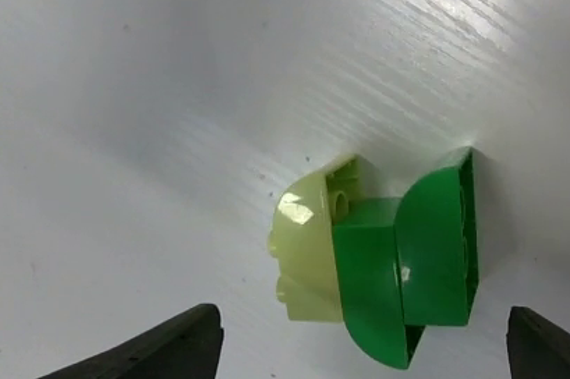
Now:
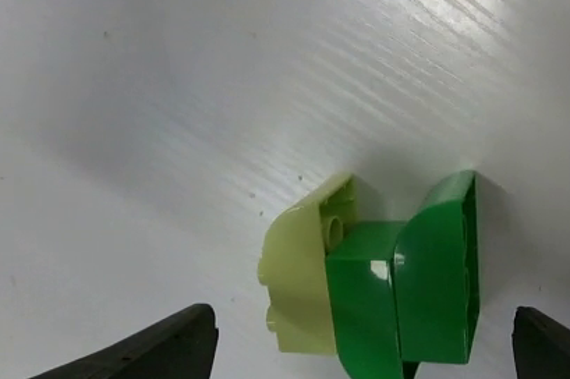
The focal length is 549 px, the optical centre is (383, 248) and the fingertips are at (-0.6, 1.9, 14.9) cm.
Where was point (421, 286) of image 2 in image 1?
[422, 251]
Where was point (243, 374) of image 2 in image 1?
[253, 353]
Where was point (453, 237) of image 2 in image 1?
[451, 205]
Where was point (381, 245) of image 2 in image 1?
[384, 215]
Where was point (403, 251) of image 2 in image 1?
[404, 218]
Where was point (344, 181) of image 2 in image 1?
[349, 159]
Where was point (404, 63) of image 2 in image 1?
[405, 47]
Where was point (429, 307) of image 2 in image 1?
[430, 271]
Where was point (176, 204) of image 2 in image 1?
[193, 187]
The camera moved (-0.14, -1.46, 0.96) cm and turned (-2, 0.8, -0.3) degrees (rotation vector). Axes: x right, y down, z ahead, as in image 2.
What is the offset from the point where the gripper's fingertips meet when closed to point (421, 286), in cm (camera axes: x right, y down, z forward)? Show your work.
In image 1: (422, 251)
Lens distortion: small
With the camera's turn undone = (422, 251) rotated by (2, -0.8, 0.3) degrees = (414, 232)
Disparity in y = 232 − 286 = -54 px
Pixels from centre = 232 − 248 = -16 px
Depth = (focal length × move down − pixels from centre × move ahead) ÷ disparity = (549 × (-1.46) − (-16) × 0.96) ÷ (-54) = (-801.54 − (-15.36)) ÷ (-54) = -786.18 ÷ (-54) = 14.6 cm
Right of the camera = (x − centre x) × depth ÷ focal length = (421 − 383) × 14.6 ÷ 549 = 1.0 cm
Down from the camera = (y − centre y) × depth ÷ focal length = (286 − 248) × 14.6 ÷ 549 = 1.0 cm
From the fingertips = (right, down, depth) − fingertips = (1.0, 1.0, 14.6) − (-0.6, 1.9, 14.9) = (1.6, -0.9, -0.3) cm
Would the fingertips close on that exact spot? yes
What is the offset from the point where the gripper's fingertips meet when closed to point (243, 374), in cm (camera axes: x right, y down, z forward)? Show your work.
In image 1: (253, 353)
Lens distortion: small
With the camera's turn undone = (253, 353) rotated by (2, -0.8, 0.3) degrees = (245, 333)
Disparity in y = 333 − 374 = -41 px
Pixels from centre = 333 − 248 = 85 px
Depth = (focal length × move down − pixels from centre × move ahead) ÷ disparity = (549 × (-1.46) − 85 × 0.96) ÷ (-41) = (-801.54 − 81.6) ÷ (-41) = -883.14 ÷ (-41) = 21.5 cm
Right of the camera = (x − centre x) × depth ÷ focal length = (243 − 383) × 21.5 ÷ 549 = -5.5 cm
Down from the camera = (y − centre y) × depth ÷ focal length = (374 − 248) × 21.5 ÷ 549 = 4.9 cm
From the fingertips = (right, down, depth) − fingertips = (-5.5, 4.9, 21.5) − (-0.6, 1.9, 14.9) = (-4.9, 3.0, 6.6) cm
Would the fingertips close on that exact spot? no
